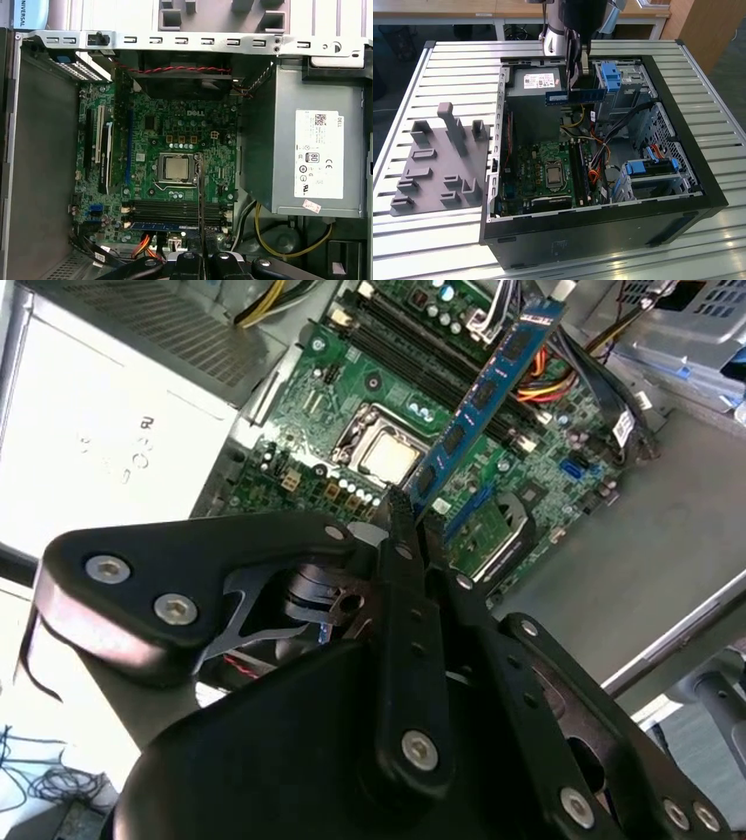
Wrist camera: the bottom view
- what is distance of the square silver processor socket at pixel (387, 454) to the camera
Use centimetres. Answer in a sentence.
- The camera is 33.3 cm from the square silver processor socket at pixel (387, 454).
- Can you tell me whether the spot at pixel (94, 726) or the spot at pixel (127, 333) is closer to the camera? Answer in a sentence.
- That would be the spot at pixel (94, 726).
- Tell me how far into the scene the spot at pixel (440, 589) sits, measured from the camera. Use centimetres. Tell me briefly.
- About 12.6 cm.
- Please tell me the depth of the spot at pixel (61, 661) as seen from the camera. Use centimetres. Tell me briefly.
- Close to 7.2 cm.
